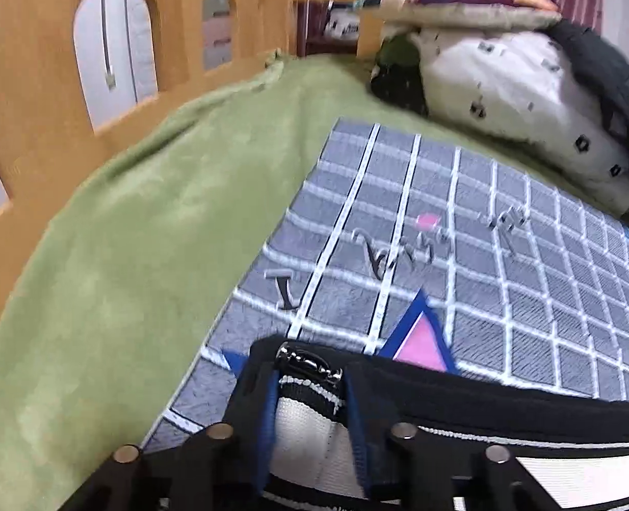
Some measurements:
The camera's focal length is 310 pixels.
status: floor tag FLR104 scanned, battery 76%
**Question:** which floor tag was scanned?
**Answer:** The scanned floor tag was FLR104.

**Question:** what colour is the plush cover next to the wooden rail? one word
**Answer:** Green

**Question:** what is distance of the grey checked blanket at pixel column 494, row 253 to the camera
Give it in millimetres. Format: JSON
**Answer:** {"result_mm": 217}

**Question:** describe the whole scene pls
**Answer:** The camera looks across what appears to be a bed, with a wooden rail on the left and folded bedding piled at the far end. A checked fabric with lettering lies on top of a soft cover. In the foreground, the dark gripper is at a striped fabric item with a zip.

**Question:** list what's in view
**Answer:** A wooden rail, a green cover, a grey checked fabric with lettering, a black and white striped item with a zip, gripper parts and a pile of bedding.

